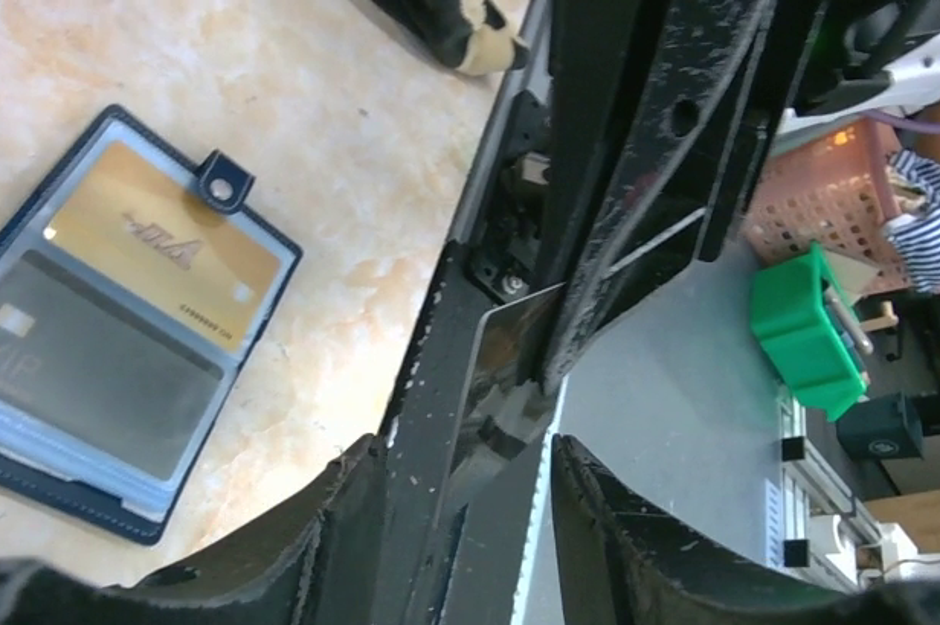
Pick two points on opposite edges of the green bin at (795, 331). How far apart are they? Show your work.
Real size ≈ 18.7 cm
Edges: (773, 267), (850, 404)
Size in pixels = √((850 - 773)² + (404 - 267)²) = 157 px
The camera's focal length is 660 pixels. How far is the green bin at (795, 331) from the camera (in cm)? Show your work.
Depth = focal length · real size / size in pixels = 660 · 18.7 / 157 = 78.6 cm
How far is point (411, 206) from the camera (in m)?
0.409
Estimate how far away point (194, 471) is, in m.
0.274
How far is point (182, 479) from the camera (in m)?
0.260
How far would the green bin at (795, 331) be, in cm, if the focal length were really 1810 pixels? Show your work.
Depth = focal length · real size / size in pixels = 1810 · 18.7 / 157 = 215.6 cm
